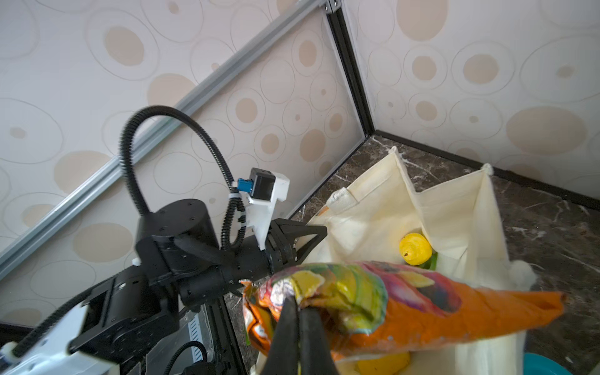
> Estimate depth: the point at (392, 166).
Estimated at 26.4 cm.
> The point at (291, 339) — depth?
Approximately 6.7 cm.
> Find the distance between the point at (214, 293) and the camera.
It's roughly 25.3 cm from the lens.
> depth from camera for the point at (325, 238)
The depth is 33.2 cm.
> Distance of the point at (291, 339) relative to the point at (325, 238)?
Around 27.1 cm.
